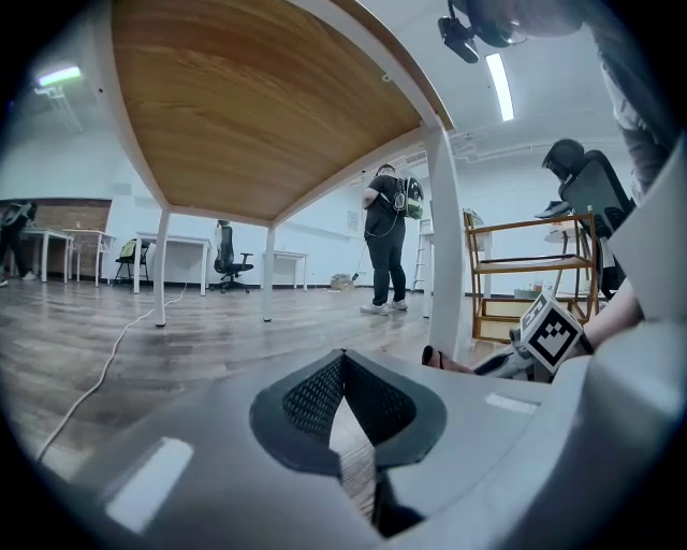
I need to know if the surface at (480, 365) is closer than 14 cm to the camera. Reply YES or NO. NO
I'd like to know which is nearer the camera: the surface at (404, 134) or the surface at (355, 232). the surface at (404, 134)
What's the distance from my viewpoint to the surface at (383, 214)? 147.6 cm
